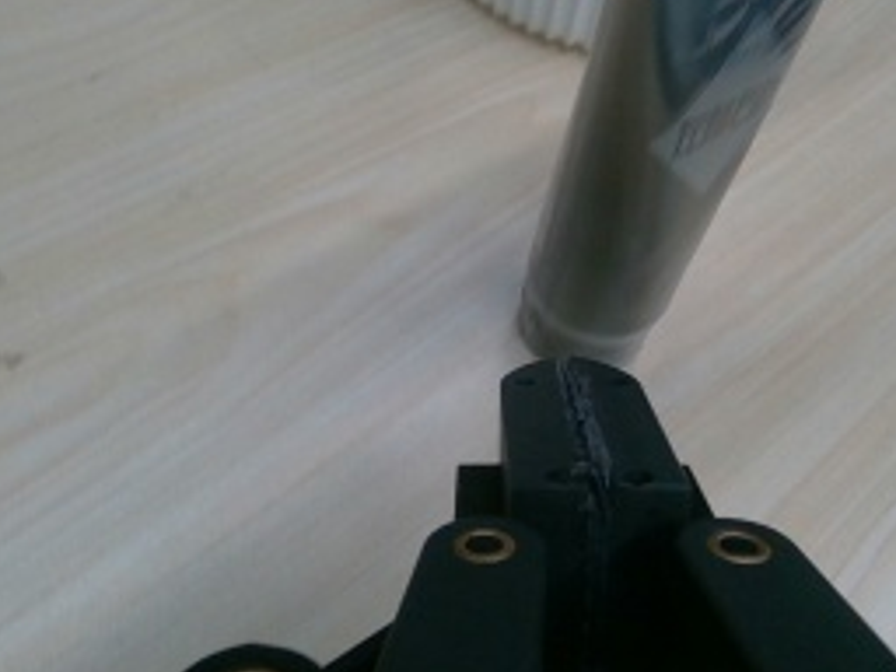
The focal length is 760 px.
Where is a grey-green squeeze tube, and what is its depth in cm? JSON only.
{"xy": [705, 15], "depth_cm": 13.2}
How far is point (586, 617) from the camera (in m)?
0.082
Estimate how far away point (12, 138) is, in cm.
22.8
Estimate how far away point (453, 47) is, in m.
0.274
